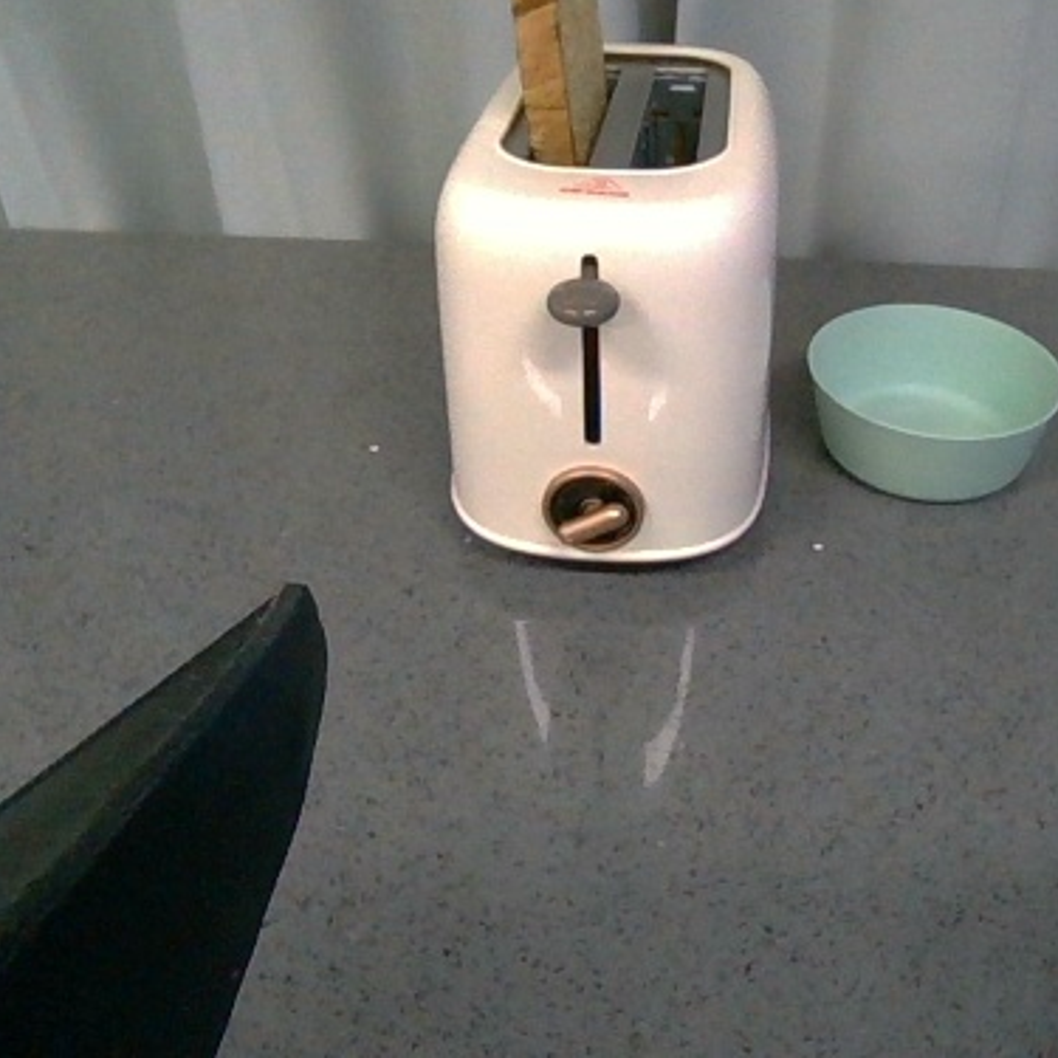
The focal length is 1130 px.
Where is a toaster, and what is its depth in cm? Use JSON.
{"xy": [602, 283], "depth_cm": 37.6}
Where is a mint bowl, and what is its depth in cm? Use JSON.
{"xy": [935, 396], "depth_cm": 58.3}
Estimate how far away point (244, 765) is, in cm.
8.4
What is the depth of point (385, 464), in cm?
53.3
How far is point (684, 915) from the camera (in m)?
0.340
